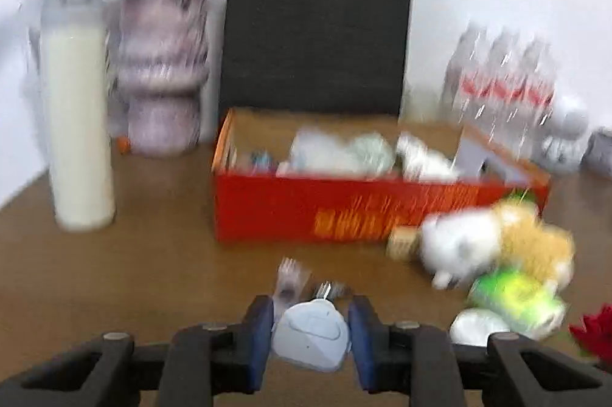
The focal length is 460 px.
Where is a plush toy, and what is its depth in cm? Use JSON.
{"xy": [458, 243], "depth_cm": 35.0}
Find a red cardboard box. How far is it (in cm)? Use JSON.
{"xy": [255, 205], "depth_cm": 38.2}
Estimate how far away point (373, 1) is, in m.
0.571
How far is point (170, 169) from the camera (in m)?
0.569
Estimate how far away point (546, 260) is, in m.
0.333
